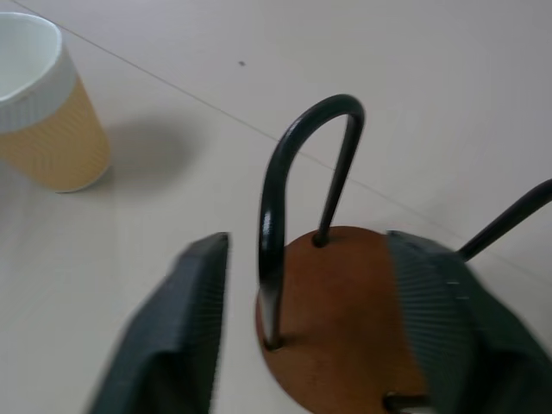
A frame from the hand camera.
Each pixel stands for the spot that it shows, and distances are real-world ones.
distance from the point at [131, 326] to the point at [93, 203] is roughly 20 centimeters
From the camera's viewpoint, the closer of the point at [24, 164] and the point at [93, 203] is the point at [24, 164].
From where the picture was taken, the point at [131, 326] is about 7 centimeters away.
